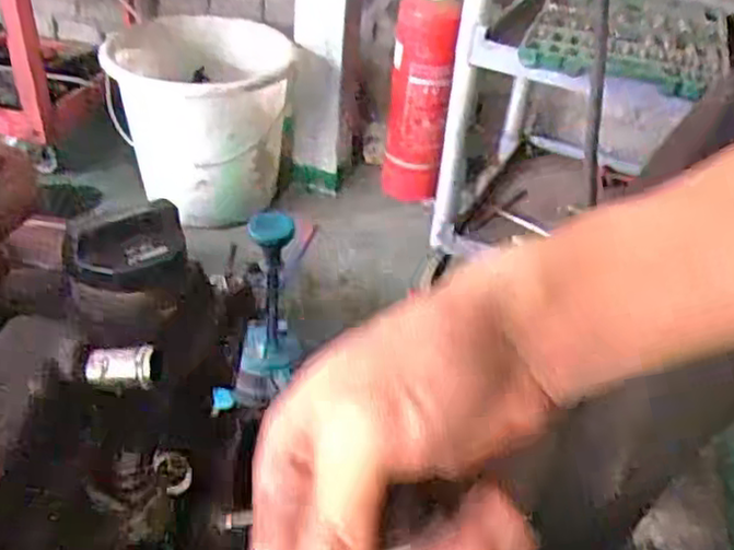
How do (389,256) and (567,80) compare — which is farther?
(389,256)

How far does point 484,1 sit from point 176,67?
2.223 feet

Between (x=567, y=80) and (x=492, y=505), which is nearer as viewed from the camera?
(x=492, y=505)

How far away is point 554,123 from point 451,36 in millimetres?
338

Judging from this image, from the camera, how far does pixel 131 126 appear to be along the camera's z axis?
1.312 m

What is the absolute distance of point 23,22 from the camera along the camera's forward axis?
133.9 cm

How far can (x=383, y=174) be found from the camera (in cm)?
165.5

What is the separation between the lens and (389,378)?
203mm

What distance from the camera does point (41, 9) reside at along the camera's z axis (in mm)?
1720

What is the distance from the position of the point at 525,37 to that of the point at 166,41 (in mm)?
675

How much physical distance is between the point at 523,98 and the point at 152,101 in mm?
770

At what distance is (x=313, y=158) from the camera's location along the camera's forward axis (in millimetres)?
1570

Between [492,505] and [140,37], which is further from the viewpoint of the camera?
[140,37]

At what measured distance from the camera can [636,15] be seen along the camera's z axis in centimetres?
123.9

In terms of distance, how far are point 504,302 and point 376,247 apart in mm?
1252

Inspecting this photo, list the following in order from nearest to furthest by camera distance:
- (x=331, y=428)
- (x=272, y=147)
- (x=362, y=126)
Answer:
(x=331, y=428) → (x=272, y=147) → (x=362, y=126)

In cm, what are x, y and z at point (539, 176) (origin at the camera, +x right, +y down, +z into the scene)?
(36.4, -20.7, 159.5)

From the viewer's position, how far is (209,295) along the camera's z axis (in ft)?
1.326

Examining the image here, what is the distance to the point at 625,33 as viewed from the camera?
1.147 meters

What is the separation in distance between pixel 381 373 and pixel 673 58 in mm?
1038

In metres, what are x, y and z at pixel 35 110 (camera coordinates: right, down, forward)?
(-0.622, -0.308, 1.452)

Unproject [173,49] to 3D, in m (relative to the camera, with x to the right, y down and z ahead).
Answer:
(-0.360, -0.420, 1.427)

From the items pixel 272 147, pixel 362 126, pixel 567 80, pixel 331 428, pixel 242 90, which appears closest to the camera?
pixel 331 428
